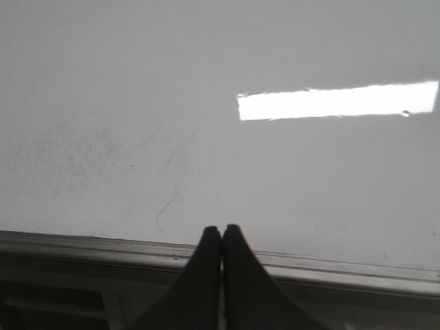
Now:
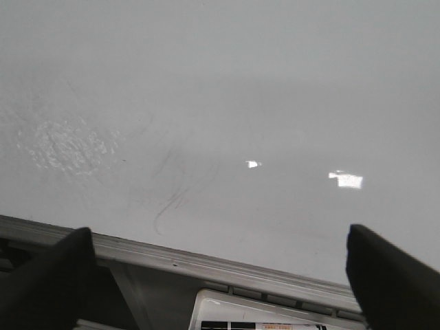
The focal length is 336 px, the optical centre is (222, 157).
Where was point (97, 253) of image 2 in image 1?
[97, 255]
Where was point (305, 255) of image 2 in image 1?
[306, 233]
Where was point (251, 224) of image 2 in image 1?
[249, 208]
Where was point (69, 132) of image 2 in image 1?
[85, 148]
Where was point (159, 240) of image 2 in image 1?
[160, 236]
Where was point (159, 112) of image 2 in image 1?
[164, 122]
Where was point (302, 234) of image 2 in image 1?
[300, 211]
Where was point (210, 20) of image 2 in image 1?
[207, 51]
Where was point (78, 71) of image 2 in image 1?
[99, 99]
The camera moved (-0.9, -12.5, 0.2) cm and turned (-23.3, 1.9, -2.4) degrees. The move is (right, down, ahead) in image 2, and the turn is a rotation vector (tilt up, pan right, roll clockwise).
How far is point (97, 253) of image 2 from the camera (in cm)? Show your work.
Same point in image 1: (97, 255)
Lens distortion: small
Without the rotation = (97, 255) rotated by (23.3, -1.9, 2.4) degrees = (87, 110)
Shift in y = 110 − 253 = -143 px
Pixels from centre = 110 − 157 = -47 px
Depth = (focal length × move down − pixels from centre × move ahead) / shift = (336 × (-12.5) − (-47) × 0.2) / (-143) = (-4200 − (-9.4)) / (-143) = -4190.6 / (-143) = 29.3 cm
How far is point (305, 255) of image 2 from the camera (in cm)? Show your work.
Same point in image 1: (306, 233)
Lens distortion: small
Without the rotation = (306, 233) rotated by (23.3, -1.9, 2.4) degrees = (293, 98)
Shift in y = 98 − 255 = -157 px
Pixels from centre = 98 − 157 = -59 px
Depth = (focal length × move down − pixels from centre × move ahead) / shift = (336 × (-12.5) − (-59) × 0.2) / (-157) = (-4200 − (-11.8)) / (-157) = -4188.2 / (-157) = 26.7 cm
